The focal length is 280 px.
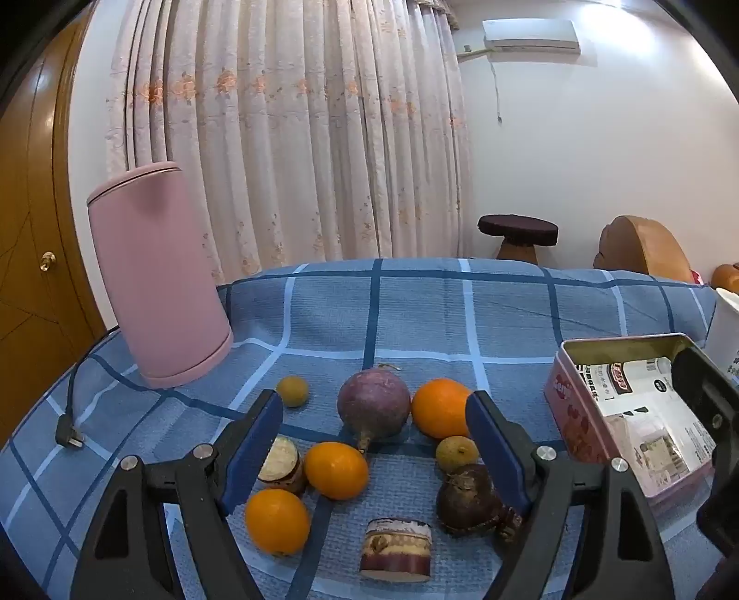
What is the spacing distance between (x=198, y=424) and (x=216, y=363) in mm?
92

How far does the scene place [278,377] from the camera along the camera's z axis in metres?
0.259

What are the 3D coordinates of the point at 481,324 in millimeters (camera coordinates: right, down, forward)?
(116, 7, 287)

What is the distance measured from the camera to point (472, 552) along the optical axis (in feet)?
0.352

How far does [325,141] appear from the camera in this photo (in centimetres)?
105.9

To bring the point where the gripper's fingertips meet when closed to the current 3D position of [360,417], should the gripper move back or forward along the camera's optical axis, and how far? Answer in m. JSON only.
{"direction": "forward", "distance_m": 0.042}

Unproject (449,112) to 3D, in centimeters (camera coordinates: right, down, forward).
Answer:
(59.6, -158.7, 171.2)

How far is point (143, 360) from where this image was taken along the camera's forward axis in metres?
0.235

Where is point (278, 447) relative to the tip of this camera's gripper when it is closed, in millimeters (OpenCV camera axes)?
(-57, 45, 25)

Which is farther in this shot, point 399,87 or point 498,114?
point 498,114

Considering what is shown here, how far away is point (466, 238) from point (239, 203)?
2035 millimetres

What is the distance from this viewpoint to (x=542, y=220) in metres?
1.834

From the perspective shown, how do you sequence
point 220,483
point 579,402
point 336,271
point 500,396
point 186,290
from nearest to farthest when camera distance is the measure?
point 220,483 < point 579,402 < point 500,396 < point 186,290 < point 336,271

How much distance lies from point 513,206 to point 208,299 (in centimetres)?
253.6

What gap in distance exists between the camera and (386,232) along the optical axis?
1471 mm

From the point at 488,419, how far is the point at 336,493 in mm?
101

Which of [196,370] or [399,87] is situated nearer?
[196,370]

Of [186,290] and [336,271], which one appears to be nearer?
[186,290]

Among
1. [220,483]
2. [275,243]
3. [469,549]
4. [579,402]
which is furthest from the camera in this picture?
[275,243]

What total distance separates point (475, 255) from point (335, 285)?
249.3 cm

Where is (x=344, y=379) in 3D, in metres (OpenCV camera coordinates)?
(-0.025, 0.056, 0.254)

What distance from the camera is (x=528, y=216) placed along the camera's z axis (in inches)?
82.75

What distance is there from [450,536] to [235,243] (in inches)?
40.03

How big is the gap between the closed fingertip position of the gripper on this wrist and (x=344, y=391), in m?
0.058

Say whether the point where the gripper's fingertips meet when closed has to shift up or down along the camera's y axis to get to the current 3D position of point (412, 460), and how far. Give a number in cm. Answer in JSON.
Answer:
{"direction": "down", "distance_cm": 6.1}

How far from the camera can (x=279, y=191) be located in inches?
40.01

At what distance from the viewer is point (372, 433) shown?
17.2 centimetres
